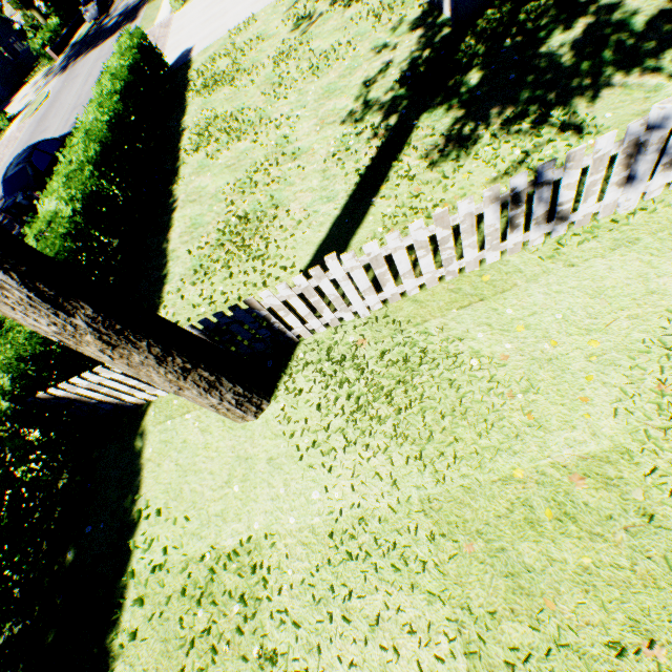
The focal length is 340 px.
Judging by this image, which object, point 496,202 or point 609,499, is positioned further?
point 496,202

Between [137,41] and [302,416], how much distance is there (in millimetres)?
16706

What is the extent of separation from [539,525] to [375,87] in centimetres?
888

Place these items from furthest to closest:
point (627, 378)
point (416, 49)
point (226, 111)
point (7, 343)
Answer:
point (226, 111)
point (416, 49)
point (7, 343)
point (627, 378)

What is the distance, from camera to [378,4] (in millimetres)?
9758

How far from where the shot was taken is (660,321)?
3.49 meters

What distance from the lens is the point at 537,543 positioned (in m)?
3.09

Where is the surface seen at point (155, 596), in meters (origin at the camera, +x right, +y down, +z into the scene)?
(-2.30, 3.33, 4.29)

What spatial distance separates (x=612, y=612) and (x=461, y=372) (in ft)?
7.72

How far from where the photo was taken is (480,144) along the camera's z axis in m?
5.65

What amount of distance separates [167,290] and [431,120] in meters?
6.41

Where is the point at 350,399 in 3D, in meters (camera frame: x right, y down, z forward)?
(0.19, 0.85, 4.47)

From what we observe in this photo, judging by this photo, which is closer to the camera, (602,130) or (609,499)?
(609,499)

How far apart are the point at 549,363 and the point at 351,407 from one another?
7.75ft

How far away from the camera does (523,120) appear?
5516mm

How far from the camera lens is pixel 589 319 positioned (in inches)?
148

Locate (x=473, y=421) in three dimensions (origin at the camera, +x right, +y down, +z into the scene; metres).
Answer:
(1.54, 0.96, 3.77)

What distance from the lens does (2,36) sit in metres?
38.9

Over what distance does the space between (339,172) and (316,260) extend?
2231 mm

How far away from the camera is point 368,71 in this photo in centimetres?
823

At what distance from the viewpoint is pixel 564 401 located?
351 centimetres

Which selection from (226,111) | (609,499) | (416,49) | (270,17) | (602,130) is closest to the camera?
(609,499)
